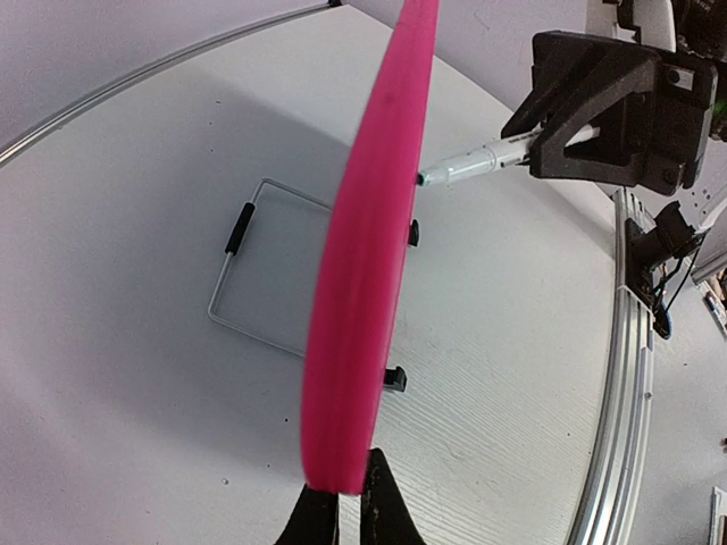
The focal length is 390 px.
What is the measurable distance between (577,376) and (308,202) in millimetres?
376

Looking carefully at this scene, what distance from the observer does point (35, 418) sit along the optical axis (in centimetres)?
20.4

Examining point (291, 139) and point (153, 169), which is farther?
point (291, 139)

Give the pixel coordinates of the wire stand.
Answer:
(239, 229)

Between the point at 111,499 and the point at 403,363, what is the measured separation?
0.870 feet

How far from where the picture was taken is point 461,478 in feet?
0.975

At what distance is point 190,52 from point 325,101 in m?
0.212

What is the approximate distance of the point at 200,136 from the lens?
0.384 m

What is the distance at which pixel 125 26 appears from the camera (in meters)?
0.356

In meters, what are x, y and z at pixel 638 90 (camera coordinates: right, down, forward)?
(0.125, -0.077, 0.125)

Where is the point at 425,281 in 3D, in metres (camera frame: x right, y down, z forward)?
(0.073, 0.016, 0.391)

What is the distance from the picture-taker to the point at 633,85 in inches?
4.86

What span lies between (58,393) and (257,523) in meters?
0.177

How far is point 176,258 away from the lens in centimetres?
30.9

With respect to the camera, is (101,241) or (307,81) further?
(307,81)

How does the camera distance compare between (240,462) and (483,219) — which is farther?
(483,219)

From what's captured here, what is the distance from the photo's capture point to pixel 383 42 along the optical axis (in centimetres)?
64.6

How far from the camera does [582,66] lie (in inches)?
5.36
